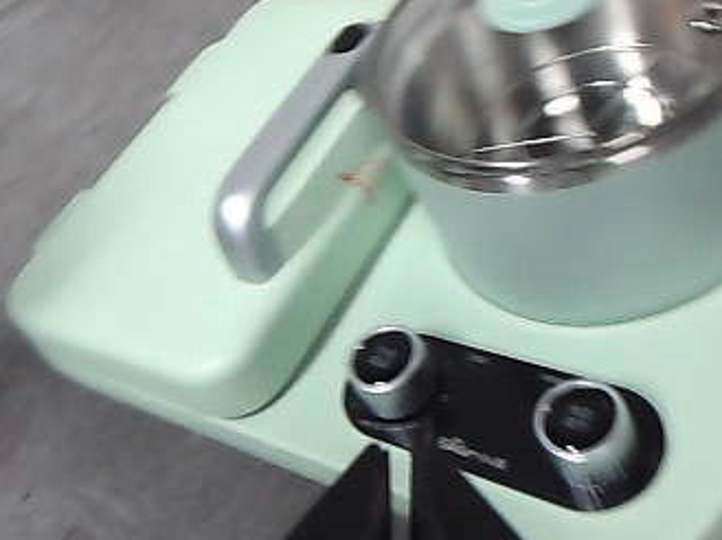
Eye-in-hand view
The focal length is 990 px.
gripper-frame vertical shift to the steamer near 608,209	down 41 millimetres
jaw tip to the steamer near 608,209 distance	229 millimetres
